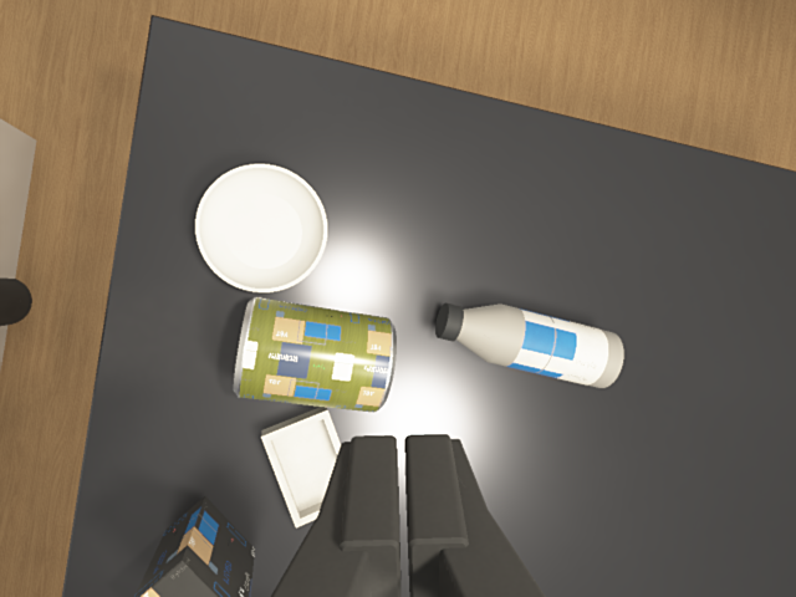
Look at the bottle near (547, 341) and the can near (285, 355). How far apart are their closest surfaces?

4.2 centimeters

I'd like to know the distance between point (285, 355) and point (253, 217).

12.5 centimeters

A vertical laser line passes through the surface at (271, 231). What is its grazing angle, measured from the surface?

90°

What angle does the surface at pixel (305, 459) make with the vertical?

90°

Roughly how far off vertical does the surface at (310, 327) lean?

52°

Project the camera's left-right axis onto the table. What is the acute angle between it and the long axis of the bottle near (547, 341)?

14°

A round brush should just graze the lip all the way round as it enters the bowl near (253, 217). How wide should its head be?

9.2 centimeters

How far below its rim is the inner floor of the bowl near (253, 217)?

2.2 centimeters

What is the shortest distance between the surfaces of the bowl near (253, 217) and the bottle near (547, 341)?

10.8 centimeters

